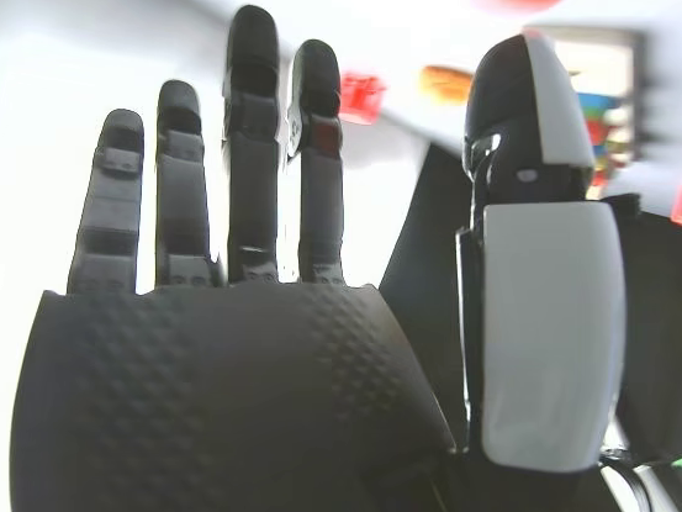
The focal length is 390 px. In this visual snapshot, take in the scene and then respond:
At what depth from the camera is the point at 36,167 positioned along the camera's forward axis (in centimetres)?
28.9

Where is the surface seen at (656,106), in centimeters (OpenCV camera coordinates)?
(21.2, -10.0, 25.5)

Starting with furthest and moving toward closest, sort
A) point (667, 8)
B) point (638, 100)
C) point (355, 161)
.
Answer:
1. point (355, 161)
2. point (638, 100)
3. point (667, 8)

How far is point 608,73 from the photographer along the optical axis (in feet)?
0.696

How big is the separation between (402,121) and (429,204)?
18.4cm

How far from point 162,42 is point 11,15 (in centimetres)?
10.3

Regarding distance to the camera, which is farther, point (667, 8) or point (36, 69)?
point (36, 69)

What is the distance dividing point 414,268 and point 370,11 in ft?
1.636

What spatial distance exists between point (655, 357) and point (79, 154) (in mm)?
1101

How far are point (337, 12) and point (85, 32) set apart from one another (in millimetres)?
190

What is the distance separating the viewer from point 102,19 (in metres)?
0.285

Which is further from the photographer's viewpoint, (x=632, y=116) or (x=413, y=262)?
(x=413, y=262)

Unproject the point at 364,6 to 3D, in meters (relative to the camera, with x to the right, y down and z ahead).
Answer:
(0.015, -0.155, 0.239)

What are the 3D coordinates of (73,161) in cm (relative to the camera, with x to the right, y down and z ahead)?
(-21.6, -7.7, 30.6)

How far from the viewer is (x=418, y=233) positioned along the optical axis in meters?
0.690

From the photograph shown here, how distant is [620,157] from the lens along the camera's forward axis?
354 millimetres

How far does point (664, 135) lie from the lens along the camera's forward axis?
0.302 m

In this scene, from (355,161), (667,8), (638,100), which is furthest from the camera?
(355,161)

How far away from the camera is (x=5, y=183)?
0.912ft

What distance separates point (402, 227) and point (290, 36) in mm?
394

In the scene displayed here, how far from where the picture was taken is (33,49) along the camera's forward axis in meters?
0.263

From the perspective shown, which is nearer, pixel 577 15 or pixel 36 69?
pixel 577 15

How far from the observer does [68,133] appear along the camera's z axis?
0.297m
